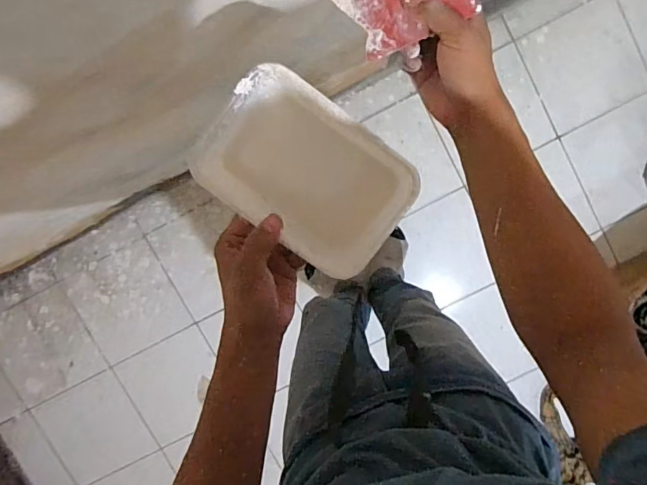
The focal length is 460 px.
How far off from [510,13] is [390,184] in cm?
106.0

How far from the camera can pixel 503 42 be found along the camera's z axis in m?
1.195

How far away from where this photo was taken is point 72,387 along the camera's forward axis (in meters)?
1.453

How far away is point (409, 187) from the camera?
0.391 m

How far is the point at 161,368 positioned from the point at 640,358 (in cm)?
140.4

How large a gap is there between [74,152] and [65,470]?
1.217m

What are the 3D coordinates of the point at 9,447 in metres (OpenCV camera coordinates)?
(-0.916, 0.601, 1.491)

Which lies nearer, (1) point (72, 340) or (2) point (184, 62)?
(2) point (184, 62)

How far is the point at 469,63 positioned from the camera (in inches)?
14.85

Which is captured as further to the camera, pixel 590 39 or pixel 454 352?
pixel 590 39

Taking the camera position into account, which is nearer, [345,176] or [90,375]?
[345,176]

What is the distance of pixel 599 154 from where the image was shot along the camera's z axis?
4.051 ft

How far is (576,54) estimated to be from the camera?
3.914 feet

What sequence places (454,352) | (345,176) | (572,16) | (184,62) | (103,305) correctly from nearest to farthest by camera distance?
(345,176), (184,62), (454,352), (572,16), (103,305)

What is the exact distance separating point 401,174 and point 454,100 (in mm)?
84

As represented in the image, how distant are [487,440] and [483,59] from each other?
0.373 meters

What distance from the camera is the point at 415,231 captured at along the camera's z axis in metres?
1.389

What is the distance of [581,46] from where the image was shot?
1.185m

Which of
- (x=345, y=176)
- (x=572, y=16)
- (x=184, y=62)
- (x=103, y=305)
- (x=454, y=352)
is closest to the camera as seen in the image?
(x=345, y=176)

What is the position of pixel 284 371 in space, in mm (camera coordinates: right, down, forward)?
(-61, 210, 786)

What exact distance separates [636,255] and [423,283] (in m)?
0.606

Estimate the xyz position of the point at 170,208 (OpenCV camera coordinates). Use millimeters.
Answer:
(-432, -101, 1371)

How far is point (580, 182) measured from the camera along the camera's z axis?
125.2 cm
